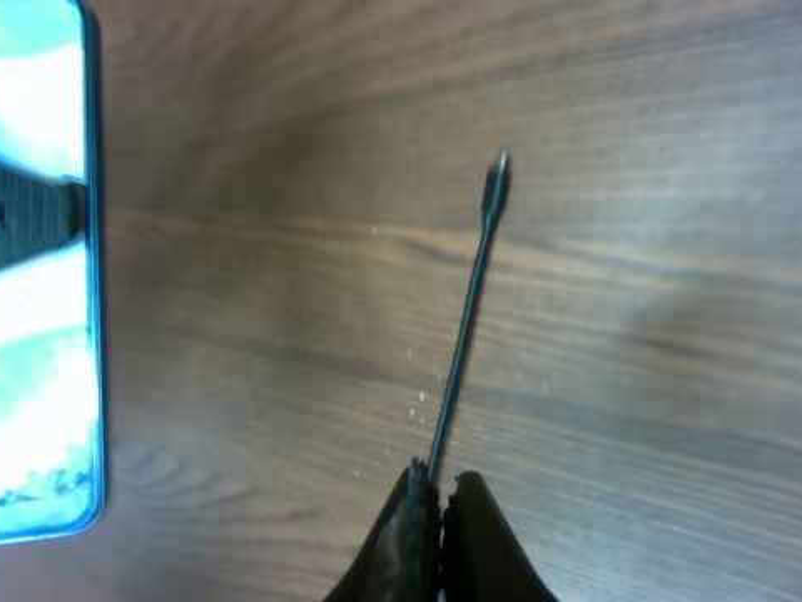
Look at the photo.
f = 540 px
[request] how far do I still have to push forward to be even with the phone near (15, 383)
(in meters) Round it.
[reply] 0.05 m in the pointing direction.
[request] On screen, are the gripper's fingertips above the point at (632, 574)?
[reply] Yes.
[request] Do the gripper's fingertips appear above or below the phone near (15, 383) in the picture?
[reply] In the picture, the gripper's fingertips are below the phone near (15, 383).
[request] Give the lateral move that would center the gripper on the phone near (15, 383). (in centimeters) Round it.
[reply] 12 cm left.
